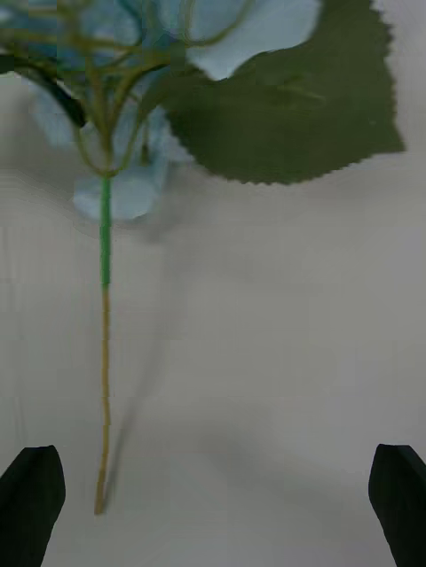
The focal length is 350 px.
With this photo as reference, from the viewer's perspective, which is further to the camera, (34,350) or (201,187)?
(34,350)

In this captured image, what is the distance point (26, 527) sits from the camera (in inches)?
3.14

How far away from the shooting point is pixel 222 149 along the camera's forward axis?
0.16 metres

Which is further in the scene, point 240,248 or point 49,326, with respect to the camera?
point 49,326

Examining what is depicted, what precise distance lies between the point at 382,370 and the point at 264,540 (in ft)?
0.38

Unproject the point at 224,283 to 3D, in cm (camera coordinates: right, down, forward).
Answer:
(0.8, 0.0, 17.1)

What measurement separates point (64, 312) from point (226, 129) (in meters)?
0.13

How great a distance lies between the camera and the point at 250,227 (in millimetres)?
163

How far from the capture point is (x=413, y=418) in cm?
15.8

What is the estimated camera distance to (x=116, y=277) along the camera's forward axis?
0.19 metres

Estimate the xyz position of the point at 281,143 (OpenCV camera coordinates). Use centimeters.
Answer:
(3.2, -6.2, 15.1)

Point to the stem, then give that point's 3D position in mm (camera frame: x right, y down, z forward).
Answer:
(105,372), at (-57, 48, 191)

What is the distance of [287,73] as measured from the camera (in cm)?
14.0

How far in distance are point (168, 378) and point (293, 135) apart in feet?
0.44

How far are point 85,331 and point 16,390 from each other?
6.8 centimetres

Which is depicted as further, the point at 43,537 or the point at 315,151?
the point at 315,151

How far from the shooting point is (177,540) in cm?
20.4

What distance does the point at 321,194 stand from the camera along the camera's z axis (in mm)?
153
